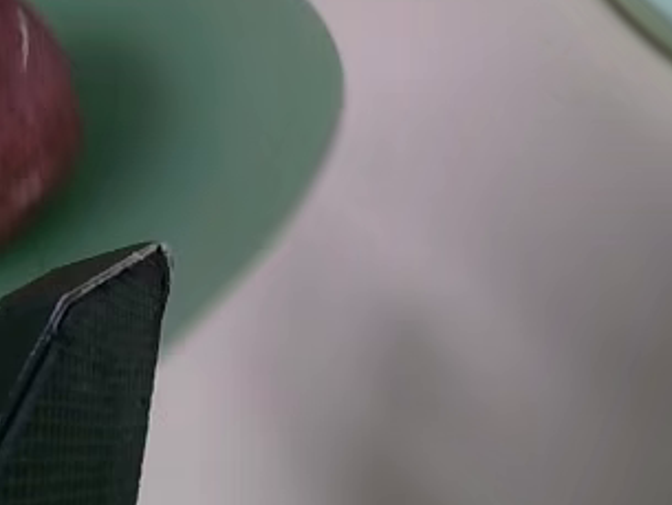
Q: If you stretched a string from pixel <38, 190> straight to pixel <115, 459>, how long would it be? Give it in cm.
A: 8.6 centimeters
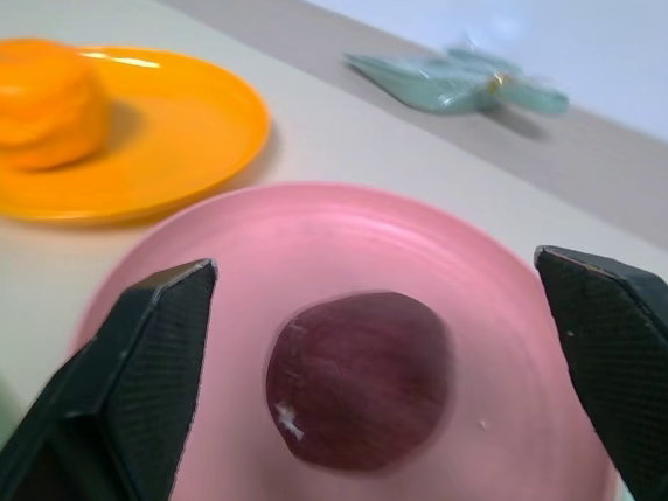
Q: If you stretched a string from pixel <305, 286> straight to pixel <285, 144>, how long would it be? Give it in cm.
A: 14.6 centimeters
